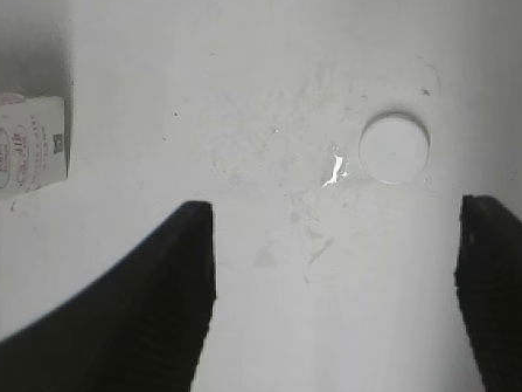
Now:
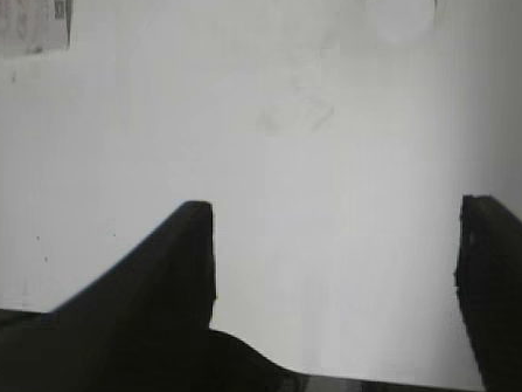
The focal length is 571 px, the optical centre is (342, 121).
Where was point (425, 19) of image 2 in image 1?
[418, 158]
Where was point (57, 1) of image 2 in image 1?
[56, 136]
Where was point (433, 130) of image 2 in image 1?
[426, 263]
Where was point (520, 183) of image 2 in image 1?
hidden
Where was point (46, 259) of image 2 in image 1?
hidden
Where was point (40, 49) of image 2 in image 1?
[39, 186]
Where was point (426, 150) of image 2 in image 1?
[419, 282]
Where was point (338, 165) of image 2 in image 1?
[331, 293]
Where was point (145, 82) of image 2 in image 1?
[141, 208]
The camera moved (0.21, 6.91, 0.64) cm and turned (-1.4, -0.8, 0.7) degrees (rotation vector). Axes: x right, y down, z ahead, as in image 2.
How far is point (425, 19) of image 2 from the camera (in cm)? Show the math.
In image 1: (418, 158)
Lens distortion: small
Without the rotation = (418, 158) rotated by (1.4, 0.8, -0.7) degrees = (426, 143)
Parallax in y = 143 - 19 = 124 px
Pixels from centre = 143 - 121 = 22 px
Depth = (focal length * move down - pixels from centre * move ahead) / parallax = (571 * 6.91 - 22 * 0.64) / 124 = (3945.61 - 14.08) / 124 = 3931.53 / 124 = 31.7 cm
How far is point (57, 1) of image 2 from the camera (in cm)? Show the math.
In image 1: (56, 136)
Lens distortion: small
Without the rotation = (56, 136) rotated by (1.4, 0.8, -0.7) degrees = (66, 125)
Parallax in y = 125 - 1 = 124 px
Pixels from centre = 125 - 121 = 4 px
Depth = (focal length * move down - pixels from centre * move ahead) / parallax = (571 * 6.91 - 4 * 0.64) / 124 = (3945.61 - 2.56) / 124 = 3943.05 / 124 = 31.8 cm
